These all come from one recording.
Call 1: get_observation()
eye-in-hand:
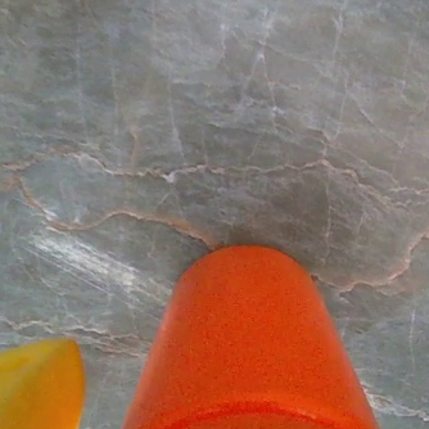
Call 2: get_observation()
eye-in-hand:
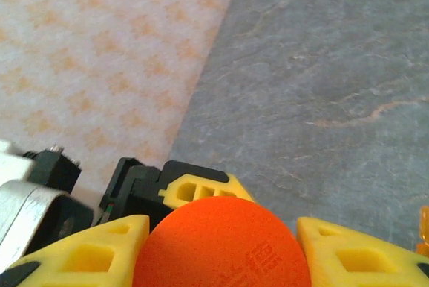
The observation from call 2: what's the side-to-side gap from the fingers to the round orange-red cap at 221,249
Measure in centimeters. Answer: left 0.2
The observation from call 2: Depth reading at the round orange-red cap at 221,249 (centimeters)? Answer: 7.5
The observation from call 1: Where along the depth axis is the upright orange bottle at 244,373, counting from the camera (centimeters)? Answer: 8.0
